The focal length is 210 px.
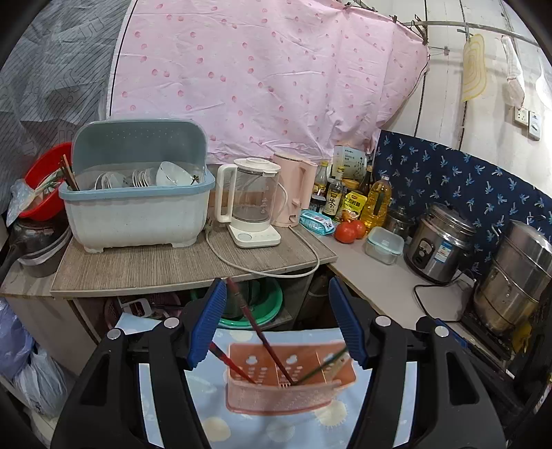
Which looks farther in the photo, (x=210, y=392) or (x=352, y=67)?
(x=352, y=67)

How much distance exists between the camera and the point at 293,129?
0.790 m

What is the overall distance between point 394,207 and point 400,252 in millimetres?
440

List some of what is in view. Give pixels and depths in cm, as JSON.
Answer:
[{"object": "pink holder", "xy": [286, 397], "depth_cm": 20.9}, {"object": "chopsticks", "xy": [277, 361], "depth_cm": 23.8}]

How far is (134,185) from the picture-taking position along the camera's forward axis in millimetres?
468

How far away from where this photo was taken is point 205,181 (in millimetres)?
478

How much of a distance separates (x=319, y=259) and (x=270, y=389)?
448 millimetres

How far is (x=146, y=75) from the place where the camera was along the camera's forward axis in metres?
0.433

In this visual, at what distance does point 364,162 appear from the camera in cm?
109.8

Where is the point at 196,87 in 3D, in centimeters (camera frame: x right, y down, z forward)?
(-25.4, -43.2, 53.5)

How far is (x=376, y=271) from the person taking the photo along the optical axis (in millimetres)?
640

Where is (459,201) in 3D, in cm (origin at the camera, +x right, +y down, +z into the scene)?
(82.3, -10.4, 69.1)

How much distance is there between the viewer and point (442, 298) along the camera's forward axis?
53.7 cm

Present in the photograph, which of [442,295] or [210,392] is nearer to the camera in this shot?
[210,392]

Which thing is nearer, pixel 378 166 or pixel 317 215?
pixel 317 215

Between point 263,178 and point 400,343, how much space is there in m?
0.529

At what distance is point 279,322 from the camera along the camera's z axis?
776mm

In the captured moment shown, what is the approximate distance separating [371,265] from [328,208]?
14.10 inches
